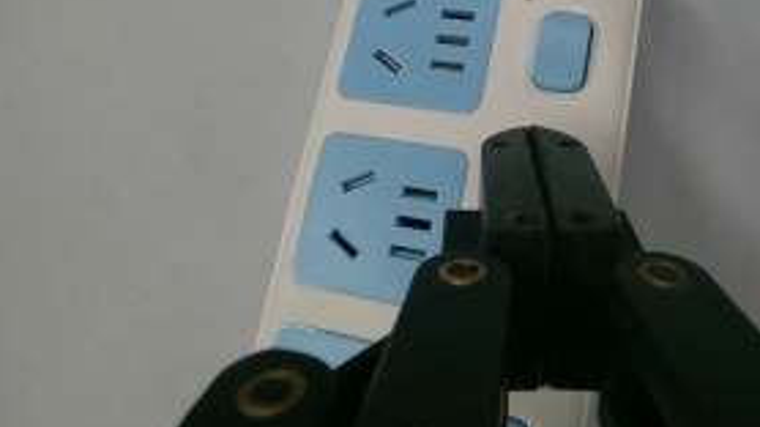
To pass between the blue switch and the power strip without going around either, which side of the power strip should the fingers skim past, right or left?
Right

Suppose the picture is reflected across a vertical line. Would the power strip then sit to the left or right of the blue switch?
Right

